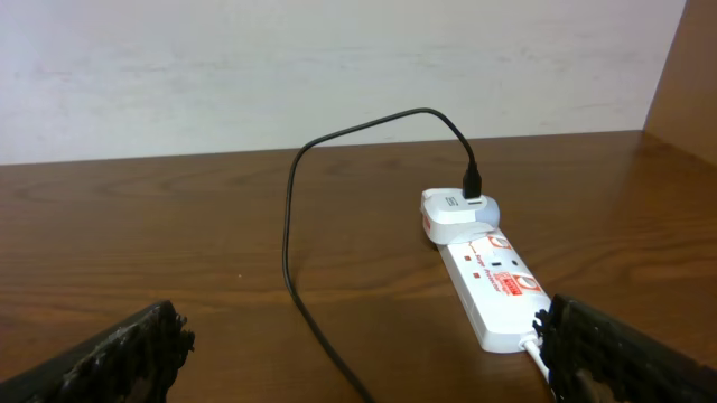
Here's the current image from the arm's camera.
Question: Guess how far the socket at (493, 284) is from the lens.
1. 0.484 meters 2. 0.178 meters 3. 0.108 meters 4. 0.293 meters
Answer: 4

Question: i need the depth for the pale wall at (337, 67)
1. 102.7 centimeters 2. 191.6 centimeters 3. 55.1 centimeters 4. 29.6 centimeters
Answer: 3

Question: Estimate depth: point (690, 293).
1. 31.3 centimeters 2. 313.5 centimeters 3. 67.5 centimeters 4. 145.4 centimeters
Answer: 1

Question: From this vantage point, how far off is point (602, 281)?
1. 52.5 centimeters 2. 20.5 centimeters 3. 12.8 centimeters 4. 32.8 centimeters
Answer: 4

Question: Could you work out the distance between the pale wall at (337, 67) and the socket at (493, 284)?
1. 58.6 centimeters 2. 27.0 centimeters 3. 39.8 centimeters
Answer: 3

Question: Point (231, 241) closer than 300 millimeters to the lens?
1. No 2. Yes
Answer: 1

